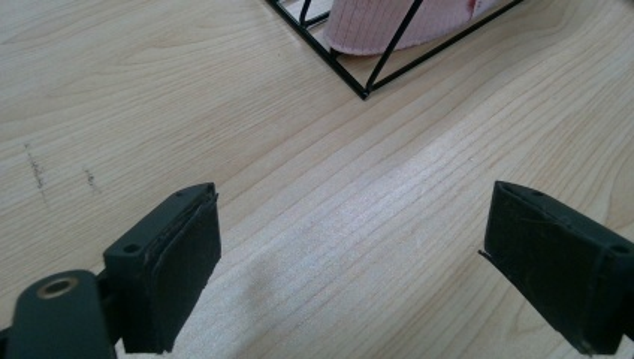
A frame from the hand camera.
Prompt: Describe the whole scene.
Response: A gripper is held open above a pale wooden surface that is mostly empty. At the top edge, part of a black wire frame is in view with some pink ribbed fabric inside it. There are a few dark scuff marks on the wood at the left.

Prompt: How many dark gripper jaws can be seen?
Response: Two.

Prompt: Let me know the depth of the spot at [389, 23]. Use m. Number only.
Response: 0.165

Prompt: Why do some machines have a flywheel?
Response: A flywheel stores spinning energy and helps keep the machine's speed steady.

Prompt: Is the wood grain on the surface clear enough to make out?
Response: Yes, the grain lines are easy to see across most of the surface.

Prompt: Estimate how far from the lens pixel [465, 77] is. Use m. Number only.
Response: 0.190

